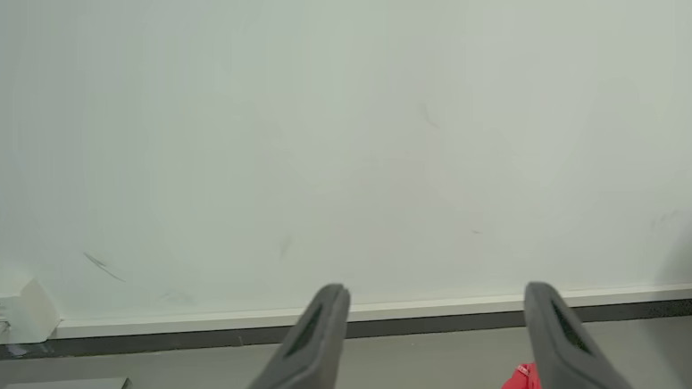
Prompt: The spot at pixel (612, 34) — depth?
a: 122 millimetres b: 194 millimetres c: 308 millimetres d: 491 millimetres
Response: d

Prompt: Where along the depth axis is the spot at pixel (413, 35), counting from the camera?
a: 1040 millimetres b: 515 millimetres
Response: b

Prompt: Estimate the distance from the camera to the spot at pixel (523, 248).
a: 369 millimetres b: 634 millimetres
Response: b

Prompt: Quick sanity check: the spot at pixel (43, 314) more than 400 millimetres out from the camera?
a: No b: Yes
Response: b

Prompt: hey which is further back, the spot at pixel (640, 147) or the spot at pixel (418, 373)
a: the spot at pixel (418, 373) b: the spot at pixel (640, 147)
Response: a

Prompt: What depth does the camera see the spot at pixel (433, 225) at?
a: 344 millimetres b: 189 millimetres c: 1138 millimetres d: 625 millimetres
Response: d

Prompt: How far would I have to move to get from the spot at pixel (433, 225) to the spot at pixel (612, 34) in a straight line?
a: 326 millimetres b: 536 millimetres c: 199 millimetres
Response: a

